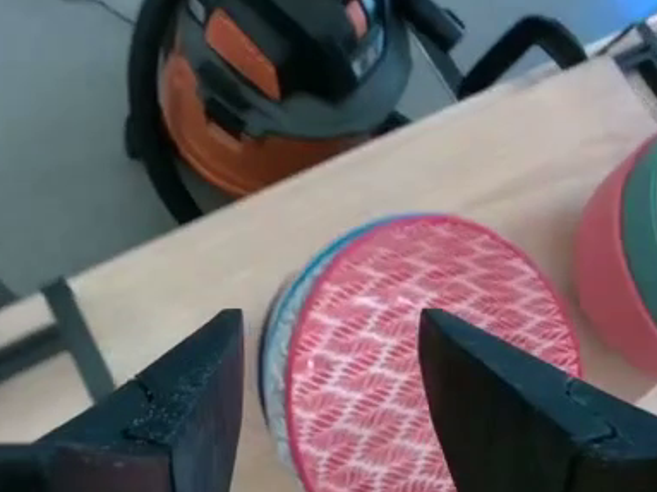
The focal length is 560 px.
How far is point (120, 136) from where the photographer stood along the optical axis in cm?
132.8

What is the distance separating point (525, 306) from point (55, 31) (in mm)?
1509

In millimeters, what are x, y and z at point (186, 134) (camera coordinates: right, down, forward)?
(-287, -224, 1093)

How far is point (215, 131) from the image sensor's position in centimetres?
103.0

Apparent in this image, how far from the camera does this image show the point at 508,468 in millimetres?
76

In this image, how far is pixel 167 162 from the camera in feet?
3.813

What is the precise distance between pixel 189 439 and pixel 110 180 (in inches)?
52.49

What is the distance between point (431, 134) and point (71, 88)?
125.1 centimetres

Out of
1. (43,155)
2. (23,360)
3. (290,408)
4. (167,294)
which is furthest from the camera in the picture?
(43,155)

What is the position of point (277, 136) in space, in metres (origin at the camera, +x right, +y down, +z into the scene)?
(-0.093, -0.194, 0.978)

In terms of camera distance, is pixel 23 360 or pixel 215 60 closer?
pixel 23 360

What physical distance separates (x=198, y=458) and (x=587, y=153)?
0.378 meters

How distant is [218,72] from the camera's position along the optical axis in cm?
95.7

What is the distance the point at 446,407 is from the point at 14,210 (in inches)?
52.21

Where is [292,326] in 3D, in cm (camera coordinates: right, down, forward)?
(-1.2, 2.6, 18.2)

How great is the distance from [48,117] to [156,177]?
374 mm

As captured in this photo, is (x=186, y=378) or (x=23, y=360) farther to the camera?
(x=23, y=360)

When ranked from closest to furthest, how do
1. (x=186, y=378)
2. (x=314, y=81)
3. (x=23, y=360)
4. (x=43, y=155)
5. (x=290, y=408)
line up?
(x=186, y=378) < (x=290, y=408) < (x=23, y=360) < (x=314, y=81) < (x=43, y=155)

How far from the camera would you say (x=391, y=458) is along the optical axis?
0.191m

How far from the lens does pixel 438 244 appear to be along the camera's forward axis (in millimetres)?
204

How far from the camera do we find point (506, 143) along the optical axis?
36.8cm

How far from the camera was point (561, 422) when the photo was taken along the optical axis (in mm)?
65

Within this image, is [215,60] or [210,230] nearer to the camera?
[210,230]
